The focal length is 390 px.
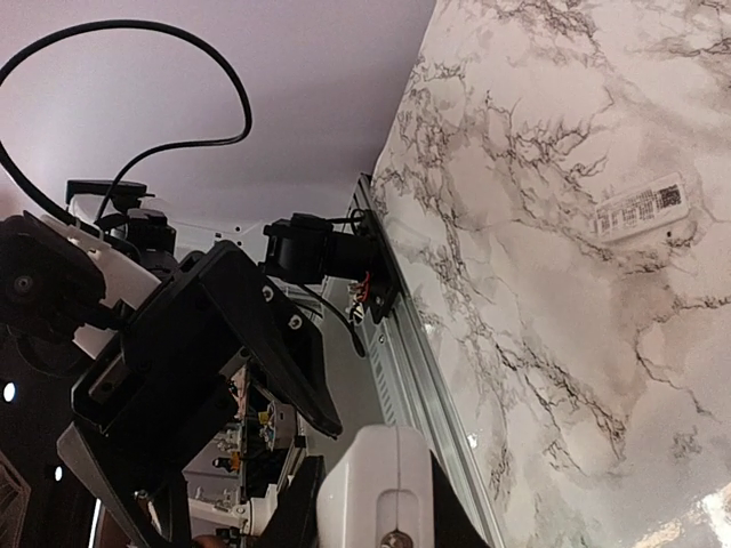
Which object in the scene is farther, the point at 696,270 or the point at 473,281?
the point at 473,281

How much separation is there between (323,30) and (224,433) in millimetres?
3112

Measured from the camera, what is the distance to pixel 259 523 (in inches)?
32.96

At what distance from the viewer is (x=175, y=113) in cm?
57.6

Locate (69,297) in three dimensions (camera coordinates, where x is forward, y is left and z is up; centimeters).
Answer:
(12.0, 10.8, -1.0)

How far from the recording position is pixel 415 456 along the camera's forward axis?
6.5 centimetres

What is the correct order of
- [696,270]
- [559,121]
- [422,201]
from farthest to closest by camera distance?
[422,201]
[559,121]
[696,270]

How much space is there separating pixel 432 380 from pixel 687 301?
0.810 feet

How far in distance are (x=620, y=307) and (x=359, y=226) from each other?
0.46 m

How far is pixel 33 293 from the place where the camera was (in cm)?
10.7

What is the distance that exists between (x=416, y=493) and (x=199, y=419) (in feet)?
0.48

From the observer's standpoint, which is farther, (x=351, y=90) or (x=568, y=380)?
(x=351, y=90)

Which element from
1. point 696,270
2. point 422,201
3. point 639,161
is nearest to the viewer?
point 696,270

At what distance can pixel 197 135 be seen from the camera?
1.984 feet

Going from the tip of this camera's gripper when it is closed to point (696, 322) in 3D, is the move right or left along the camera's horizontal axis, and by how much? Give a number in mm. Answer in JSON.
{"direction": "right", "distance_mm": 150}

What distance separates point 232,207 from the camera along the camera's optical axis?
27.53 inches

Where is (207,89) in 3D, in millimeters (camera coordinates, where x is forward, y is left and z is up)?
(562, 243, 295)

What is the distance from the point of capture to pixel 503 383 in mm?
257

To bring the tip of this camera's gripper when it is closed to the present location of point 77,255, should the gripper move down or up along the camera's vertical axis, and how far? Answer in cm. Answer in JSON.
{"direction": "up", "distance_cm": 5.7}

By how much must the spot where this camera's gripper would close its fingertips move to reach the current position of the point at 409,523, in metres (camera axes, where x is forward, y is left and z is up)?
(-0.039, -0.006, 0.010)

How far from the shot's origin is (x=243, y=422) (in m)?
3.09

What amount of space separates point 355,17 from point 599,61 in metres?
0.45

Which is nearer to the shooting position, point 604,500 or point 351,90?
point 604,500

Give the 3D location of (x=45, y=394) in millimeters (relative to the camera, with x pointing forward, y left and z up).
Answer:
(2947, 3118, -1233)

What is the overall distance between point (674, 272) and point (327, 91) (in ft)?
1.87

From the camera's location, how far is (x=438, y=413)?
33.0 cm

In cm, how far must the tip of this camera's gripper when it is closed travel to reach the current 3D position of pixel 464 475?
22.5
